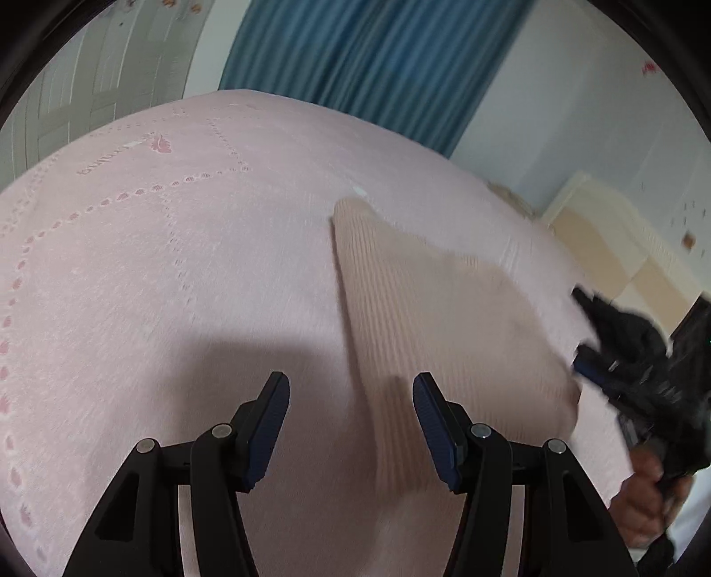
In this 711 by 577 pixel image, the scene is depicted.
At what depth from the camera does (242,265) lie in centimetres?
24.9

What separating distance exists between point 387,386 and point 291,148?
1.841 feet

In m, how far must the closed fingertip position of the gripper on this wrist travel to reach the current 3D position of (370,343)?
0.067

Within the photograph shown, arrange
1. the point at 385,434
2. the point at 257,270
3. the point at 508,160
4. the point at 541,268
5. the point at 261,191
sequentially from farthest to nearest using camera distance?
1. the point at 508,160
2. the point at 541,268
3. the point at 261,191
4. the point at 257,270
5. the point at 385,434

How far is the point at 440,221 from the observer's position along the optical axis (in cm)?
55.4

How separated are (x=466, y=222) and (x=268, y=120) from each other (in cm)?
65.0

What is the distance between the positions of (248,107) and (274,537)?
3.653 feet

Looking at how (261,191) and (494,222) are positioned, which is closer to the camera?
(261,191)

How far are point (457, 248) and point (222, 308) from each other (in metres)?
0.427

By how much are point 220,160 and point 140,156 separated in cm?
15.8

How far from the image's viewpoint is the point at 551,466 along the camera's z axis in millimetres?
51

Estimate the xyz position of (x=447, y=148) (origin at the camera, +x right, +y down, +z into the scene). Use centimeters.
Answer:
(80.9, -133.0, 192.2)

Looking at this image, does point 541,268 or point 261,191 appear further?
point 541,268

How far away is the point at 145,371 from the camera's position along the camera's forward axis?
0.149 m

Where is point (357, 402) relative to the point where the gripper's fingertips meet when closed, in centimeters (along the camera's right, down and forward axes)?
(0.6, 3.5, 6.2)

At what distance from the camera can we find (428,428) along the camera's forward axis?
0.090 meters

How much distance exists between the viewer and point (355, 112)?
1.710 m

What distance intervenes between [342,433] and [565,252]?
6.206 ft

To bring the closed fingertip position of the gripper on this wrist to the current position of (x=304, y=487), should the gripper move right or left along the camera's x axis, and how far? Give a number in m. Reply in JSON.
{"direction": "left", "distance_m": 0.027}

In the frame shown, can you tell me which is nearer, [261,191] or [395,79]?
[261,191]

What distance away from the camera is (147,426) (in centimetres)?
12.7

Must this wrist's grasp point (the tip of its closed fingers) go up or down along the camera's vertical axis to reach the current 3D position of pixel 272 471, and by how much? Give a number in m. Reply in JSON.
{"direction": "down", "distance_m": 0.063}

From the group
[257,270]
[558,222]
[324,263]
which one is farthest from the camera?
[558,222]

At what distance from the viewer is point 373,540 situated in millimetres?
127

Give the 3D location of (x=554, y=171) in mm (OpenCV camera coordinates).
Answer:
(1751, -1165, 1661)

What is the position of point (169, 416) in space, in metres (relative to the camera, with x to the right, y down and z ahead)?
(-0.116, 0.071, 0.139)

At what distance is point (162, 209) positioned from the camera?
259 millimetres
